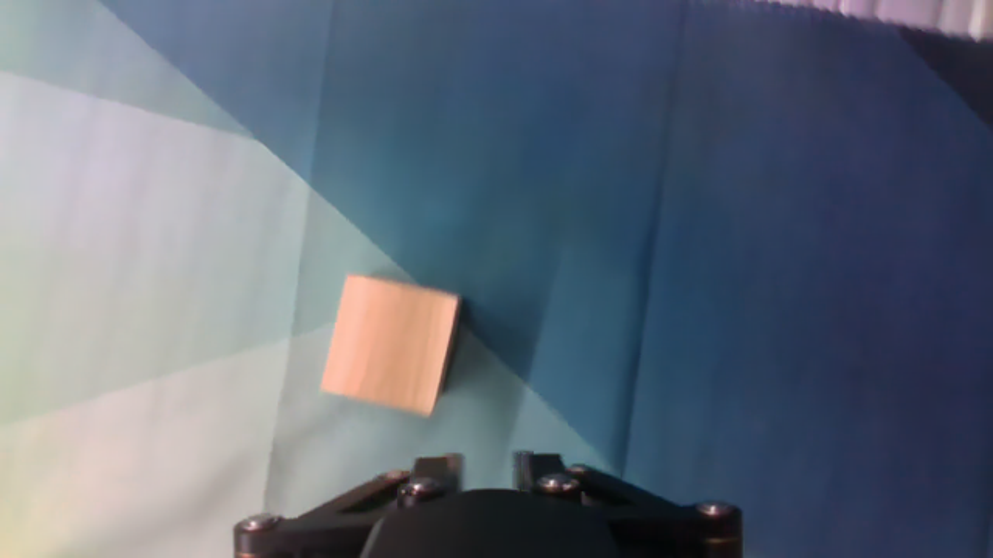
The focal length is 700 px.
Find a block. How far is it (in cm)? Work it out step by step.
Position in the image: (394, 324)
Edges: (377, 403), (404, 283)
Apparent size = sqrt((404 - 377)**2 + (403 - 283)**2) = 123 px
True size ~ 6.1 cm
Distance from the camera = focal length * true size / apparent size = 700 * 6.1 / 123 = 34.7 cm
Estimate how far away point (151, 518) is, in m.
0.404
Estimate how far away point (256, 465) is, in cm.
40.5
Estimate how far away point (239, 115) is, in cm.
41.0
